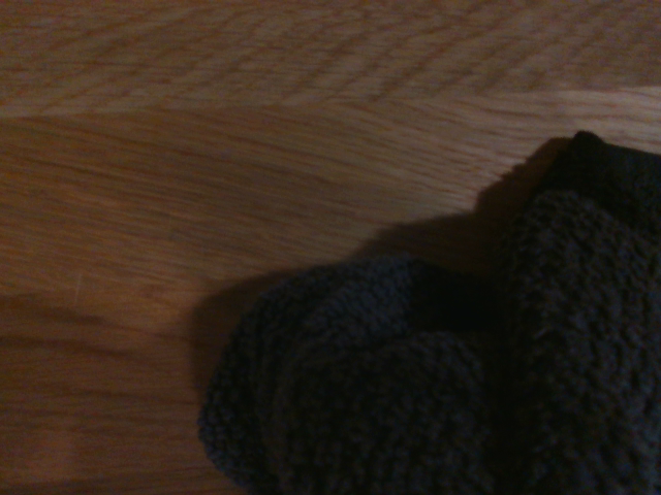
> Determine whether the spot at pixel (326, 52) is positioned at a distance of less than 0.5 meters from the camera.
Yes
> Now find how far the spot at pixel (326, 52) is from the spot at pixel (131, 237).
0.080 meters
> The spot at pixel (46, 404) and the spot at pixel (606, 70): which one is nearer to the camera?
The spot at pixel (46, 404)
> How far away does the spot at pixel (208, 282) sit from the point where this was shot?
0.178 meters
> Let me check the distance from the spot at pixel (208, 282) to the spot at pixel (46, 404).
0.053 meters
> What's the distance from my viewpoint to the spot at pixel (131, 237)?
0.178 meters
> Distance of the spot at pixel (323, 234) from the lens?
0.182 meters
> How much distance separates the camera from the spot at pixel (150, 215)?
0.179 meters
